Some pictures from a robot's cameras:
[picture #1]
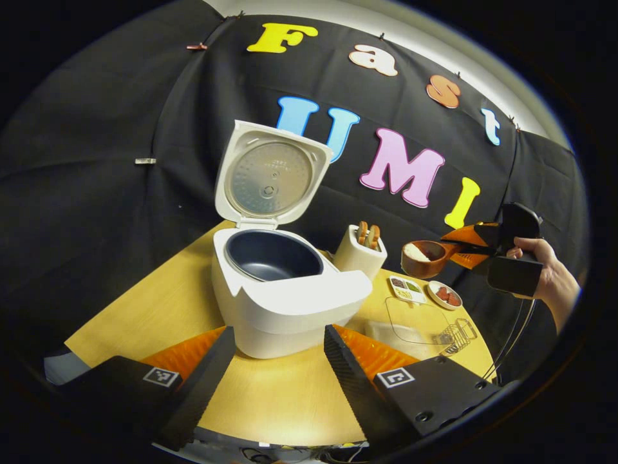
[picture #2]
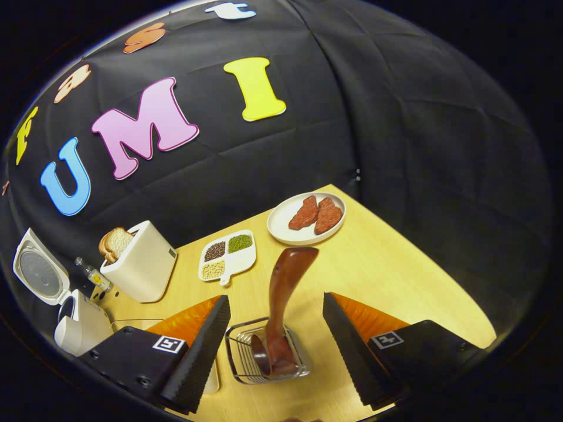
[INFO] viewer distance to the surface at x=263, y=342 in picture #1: 0.252 m.
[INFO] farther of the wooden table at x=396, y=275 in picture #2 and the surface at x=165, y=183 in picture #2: The surface at x=165, y=183 in picture #2.
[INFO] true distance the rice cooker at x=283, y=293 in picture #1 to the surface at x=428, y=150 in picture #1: 0.899 m.
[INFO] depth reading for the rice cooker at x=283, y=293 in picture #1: 0.248 m.
